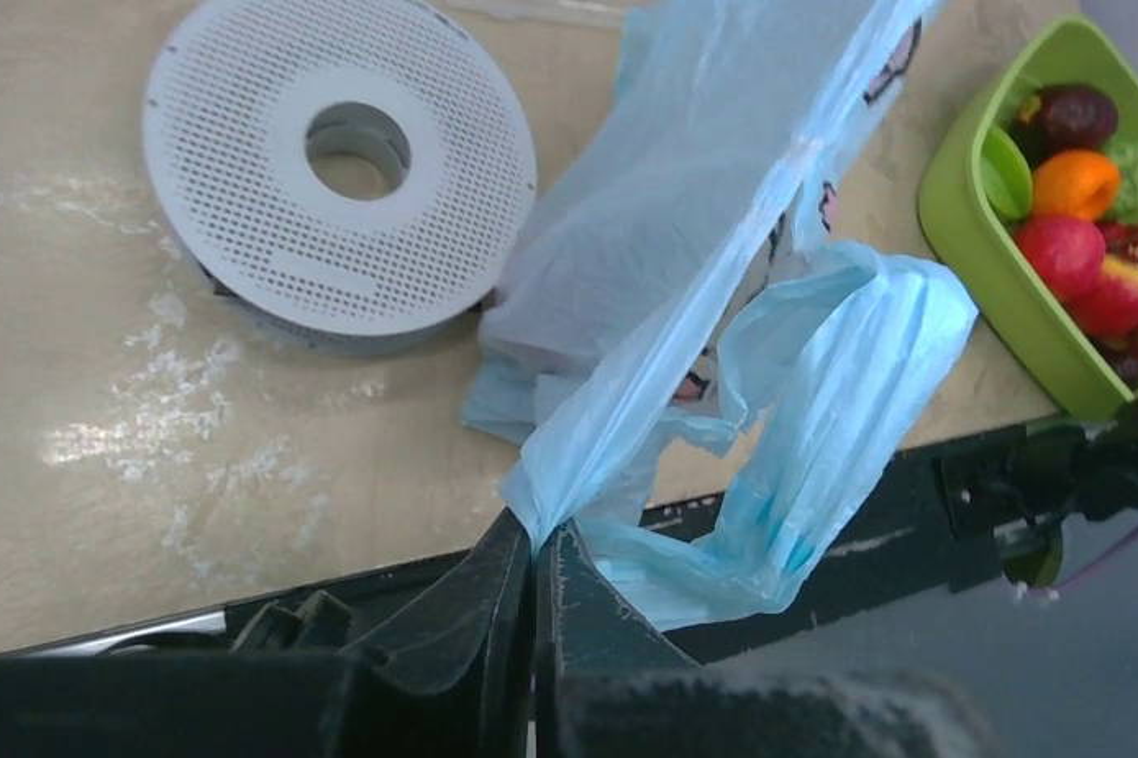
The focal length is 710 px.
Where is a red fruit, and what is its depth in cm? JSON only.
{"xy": [1061, 245], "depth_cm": 60.2}
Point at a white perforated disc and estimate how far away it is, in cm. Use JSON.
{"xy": [284, 74], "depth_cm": 35.8}
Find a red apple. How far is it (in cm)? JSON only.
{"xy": [1115, 307], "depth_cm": 62.8}
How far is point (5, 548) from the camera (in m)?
0.34
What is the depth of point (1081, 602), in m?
0.65
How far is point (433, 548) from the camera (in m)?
0.43
